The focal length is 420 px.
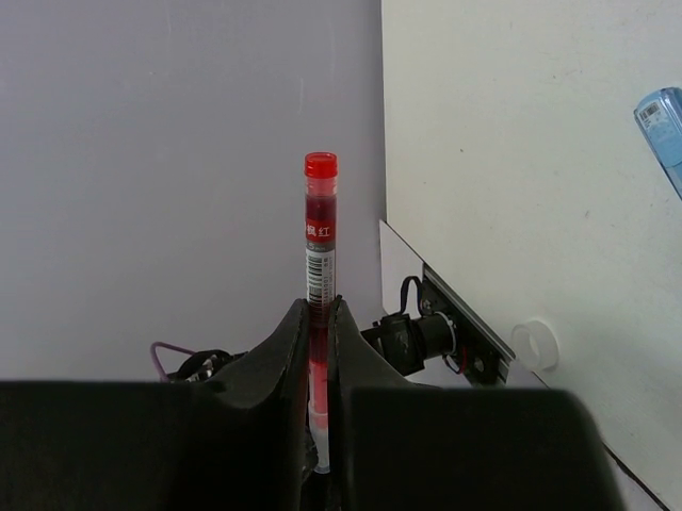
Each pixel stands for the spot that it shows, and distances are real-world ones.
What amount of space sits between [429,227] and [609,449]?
1.209 ft

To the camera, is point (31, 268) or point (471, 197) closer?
point (471, 197)

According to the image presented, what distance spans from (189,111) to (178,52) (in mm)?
85

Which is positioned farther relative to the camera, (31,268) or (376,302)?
(376,302)

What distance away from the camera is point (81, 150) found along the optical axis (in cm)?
64.9

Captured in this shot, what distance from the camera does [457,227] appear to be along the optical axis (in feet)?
1.855

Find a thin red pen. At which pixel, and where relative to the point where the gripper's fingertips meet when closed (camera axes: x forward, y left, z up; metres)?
[321,213], offset (-0.027, 0.000, 0.031)

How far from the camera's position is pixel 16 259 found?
69.4 centimetres

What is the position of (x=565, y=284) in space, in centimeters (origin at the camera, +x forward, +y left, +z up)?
(39.2, -21.2, -2.2)

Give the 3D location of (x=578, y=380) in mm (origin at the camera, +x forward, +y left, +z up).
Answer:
(402, -230, -116)

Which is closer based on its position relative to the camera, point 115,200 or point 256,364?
point 256,364

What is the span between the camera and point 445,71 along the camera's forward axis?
0.508 metres

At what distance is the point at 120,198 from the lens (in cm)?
69.8

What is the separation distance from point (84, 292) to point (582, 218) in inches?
30.96

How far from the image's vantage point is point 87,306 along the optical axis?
0.766 metres

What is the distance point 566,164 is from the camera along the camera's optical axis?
359mm

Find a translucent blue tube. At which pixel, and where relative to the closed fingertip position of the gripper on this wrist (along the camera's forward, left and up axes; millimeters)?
(661, 121), offset (112, -209, 105)

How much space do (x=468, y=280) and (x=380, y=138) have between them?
347 millimetres

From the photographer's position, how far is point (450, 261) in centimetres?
60.7
